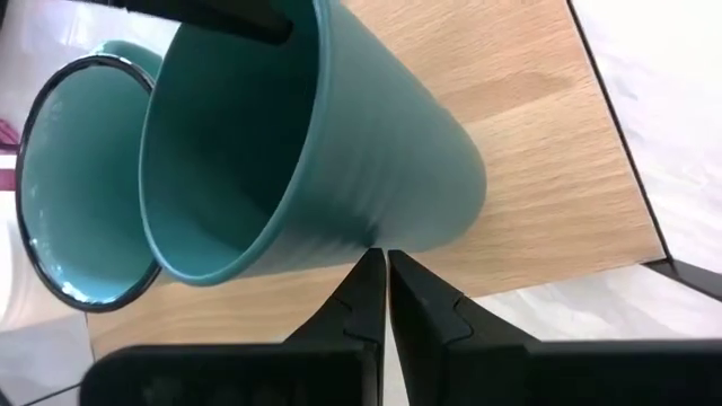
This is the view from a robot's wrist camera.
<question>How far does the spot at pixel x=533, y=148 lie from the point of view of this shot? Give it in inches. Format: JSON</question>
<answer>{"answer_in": 6.7}</answer>
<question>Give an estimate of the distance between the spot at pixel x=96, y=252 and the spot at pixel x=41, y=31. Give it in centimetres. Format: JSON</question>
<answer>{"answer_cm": 38.4}</answer>
